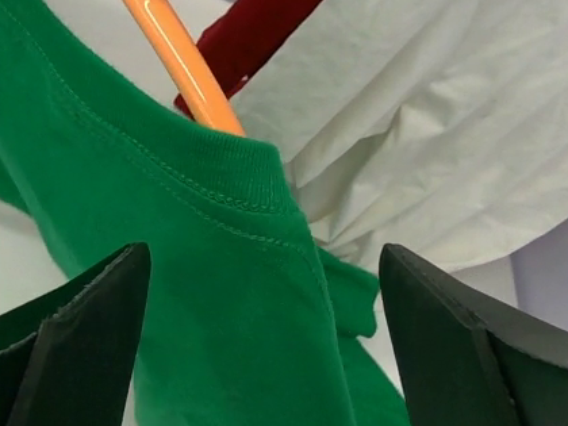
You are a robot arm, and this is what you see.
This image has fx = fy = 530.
**What's the range from the camera to the surface at x=341, y=286?
A) 31 inches
B) 12 inches
C) 20 inches
D) 8 inches**
C)

**Depth to the surface at x=303, y=321, please.
A) 10 inches
B) 17 inches
C) 6 inches
D) 3 inches**
C)

**Is it the surface at x=66, y=192 or the surface at x=33, y=252 that's farther from the camera?
A) the surface at x=33, y=252
B) the surface at x=66, y=192**
A)

**Please report the distance between the lens and the surface at x=540, y=248.
A) 26 inches
B) 51 inches
C) 99 inches**
A)

**Distance of the surface at x=565, y=7 from the lens?
A) 12 inches
B) 4 inches
C) 7 inches**
A)

**Estimate how far the surface at x=303, y=321 lies from the surface at x=33, y=252 in the physical scene.
A) 14 inches
B) 51 inches
C) 27 inches
D) 96 inches**
A)

**I'm wondering how far the surface at x=277, y=406 is from the surface at x=66, y=192.
A) 1 inch
B) 7 inches
C) 4 inches
D) 2 inches**
C)

**Give me the depth of the surface at x=277, y=406.
A) 64 inches
B) 14 inches
C) 30 inches
D) 7 inches**
D)

